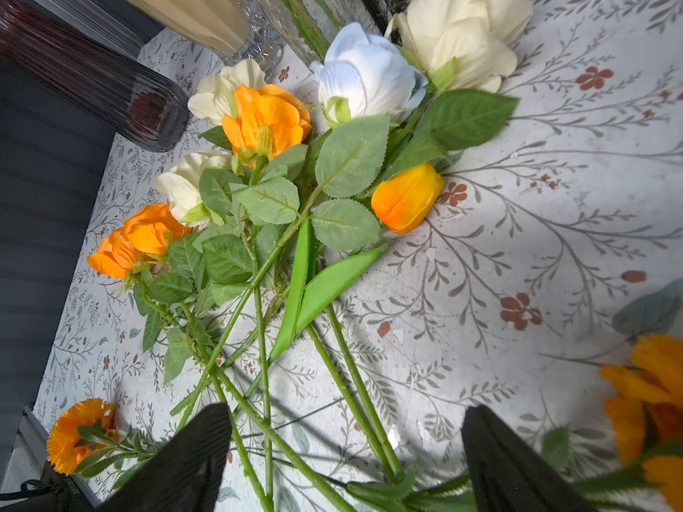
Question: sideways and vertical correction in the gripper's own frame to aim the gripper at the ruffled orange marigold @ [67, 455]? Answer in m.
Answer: Move the gripper 0.296 m left and 0.230 m down.

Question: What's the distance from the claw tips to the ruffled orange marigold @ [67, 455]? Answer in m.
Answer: 0.395 m from the fingertips.

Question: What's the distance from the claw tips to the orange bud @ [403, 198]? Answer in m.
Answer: 0.118 m from the fingertips.

